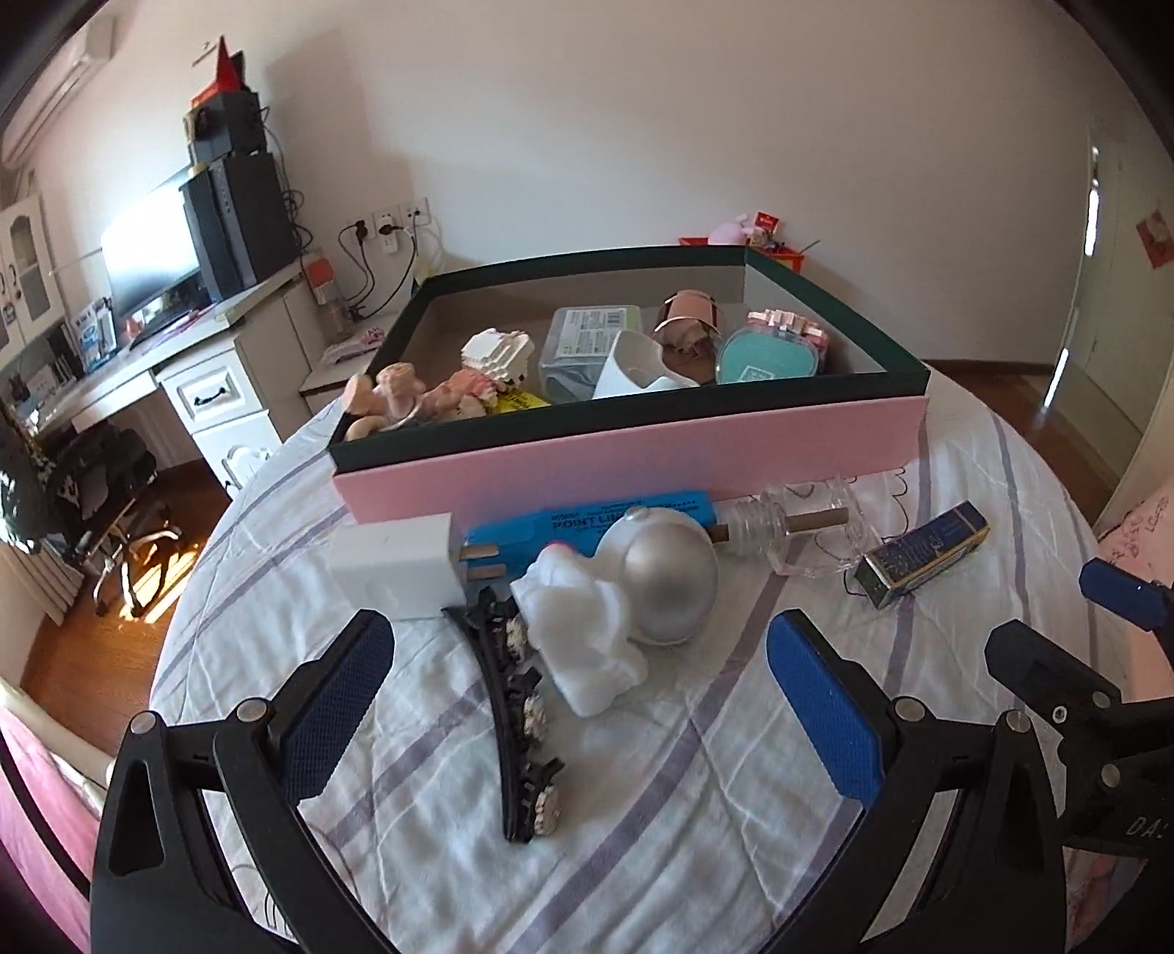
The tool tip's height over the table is 30 millimeters.
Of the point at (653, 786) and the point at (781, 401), the point at (781, 401) is higher.
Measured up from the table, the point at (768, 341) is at 38 millimeters.
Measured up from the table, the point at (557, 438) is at 42 millimeters.
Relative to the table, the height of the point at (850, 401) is 44 millimeters.
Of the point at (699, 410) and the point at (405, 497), the point at (405, 497) is lower.
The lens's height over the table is 143 millimeters.
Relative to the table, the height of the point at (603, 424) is 45 millimeters.
